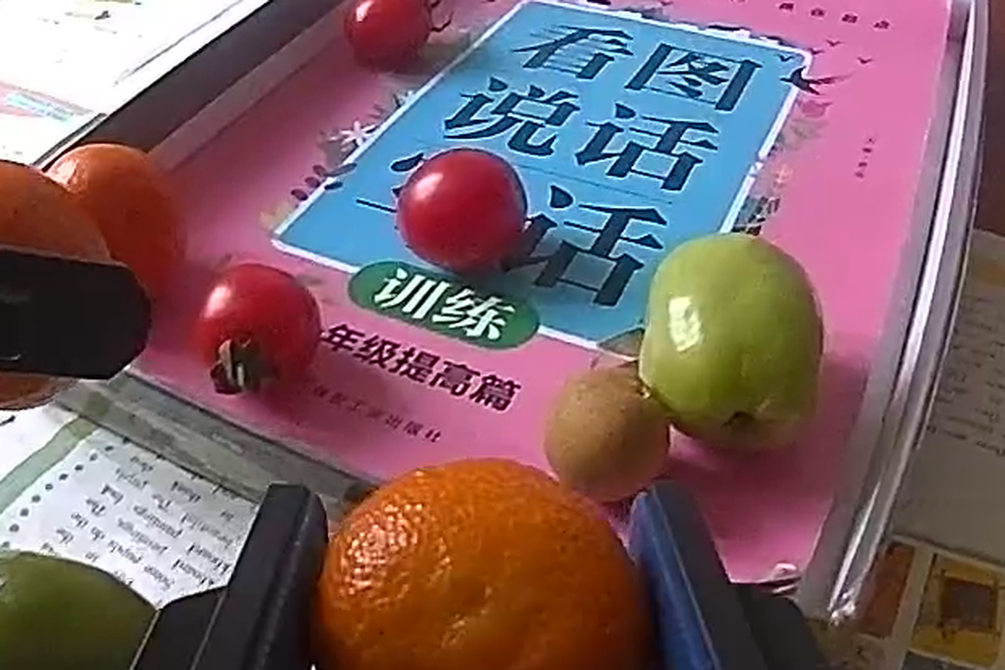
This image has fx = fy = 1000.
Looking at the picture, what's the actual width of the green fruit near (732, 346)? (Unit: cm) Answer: 3.5 cm.
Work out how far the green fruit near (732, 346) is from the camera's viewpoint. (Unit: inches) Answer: 7.2 in.
